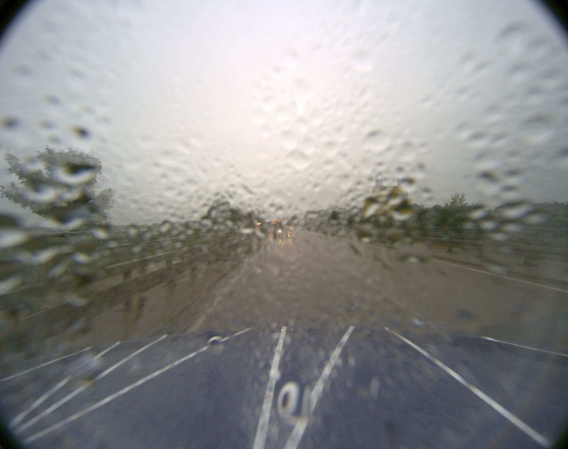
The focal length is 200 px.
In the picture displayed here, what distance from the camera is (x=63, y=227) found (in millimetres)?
10424

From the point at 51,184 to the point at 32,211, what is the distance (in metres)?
1.81

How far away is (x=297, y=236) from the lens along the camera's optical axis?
29288mm

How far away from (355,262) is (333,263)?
0.95 metres

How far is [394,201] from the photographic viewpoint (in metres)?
16.8

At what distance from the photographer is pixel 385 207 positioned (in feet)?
55.0

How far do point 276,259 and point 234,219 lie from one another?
34.3m

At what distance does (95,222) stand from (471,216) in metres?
28.4

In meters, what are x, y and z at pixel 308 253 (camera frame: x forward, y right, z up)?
(11.65, 1.39, -1.53)

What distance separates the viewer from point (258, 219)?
7164 centimetres

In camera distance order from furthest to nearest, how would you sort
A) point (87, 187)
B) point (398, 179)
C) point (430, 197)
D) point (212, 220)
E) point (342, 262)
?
point (212, 220)
point (398, 179)
point (430, 197)
point (87, 187)
point (342, 262)

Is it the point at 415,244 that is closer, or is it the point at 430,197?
the point at 415,244

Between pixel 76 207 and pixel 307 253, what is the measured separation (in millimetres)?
13176

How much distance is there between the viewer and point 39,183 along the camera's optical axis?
9188 millimetres

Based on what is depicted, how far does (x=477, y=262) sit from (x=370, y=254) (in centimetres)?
417

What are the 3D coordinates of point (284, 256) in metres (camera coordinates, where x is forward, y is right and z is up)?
(10.34, -0.01, -1.54)

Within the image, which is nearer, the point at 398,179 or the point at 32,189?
the point at 32,189

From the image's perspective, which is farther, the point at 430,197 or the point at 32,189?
the point at 430,197

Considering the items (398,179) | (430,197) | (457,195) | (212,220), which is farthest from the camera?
(212,220)

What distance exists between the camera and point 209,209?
3025 cm

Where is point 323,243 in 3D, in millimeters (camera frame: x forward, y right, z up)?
(16880, 3261, -1418)

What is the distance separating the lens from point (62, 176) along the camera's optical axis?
8.86m

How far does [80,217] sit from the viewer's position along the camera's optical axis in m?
10.5
